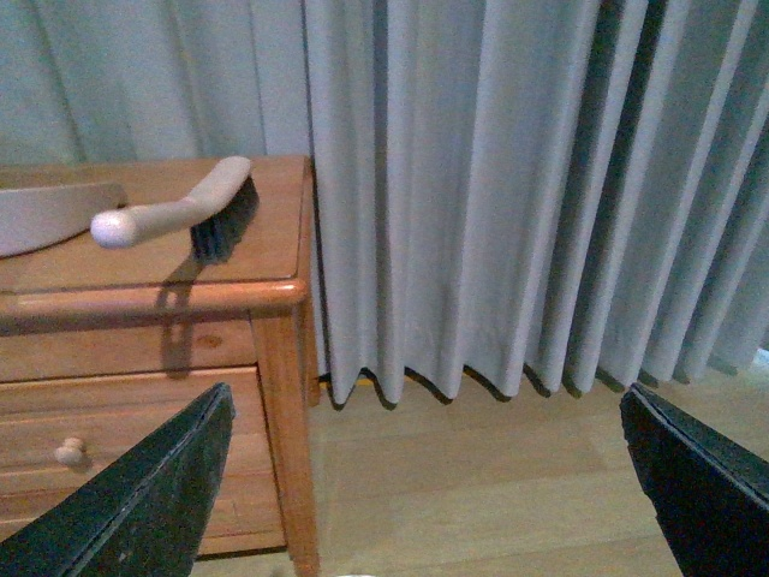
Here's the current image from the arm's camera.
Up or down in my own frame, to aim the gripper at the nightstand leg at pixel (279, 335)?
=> Down
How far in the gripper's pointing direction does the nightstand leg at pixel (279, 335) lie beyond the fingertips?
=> 0.284 m
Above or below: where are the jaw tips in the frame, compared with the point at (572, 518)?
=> Above
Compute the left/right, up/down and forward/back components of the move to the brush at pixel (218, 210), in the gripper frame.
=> Left 0.153 m, down 0.075 m and forward 0.318 m
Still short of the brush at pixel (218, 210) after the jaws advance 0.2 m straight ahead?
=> Yes
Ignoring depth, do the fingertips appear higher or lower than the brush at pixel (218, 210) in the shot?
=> Lower
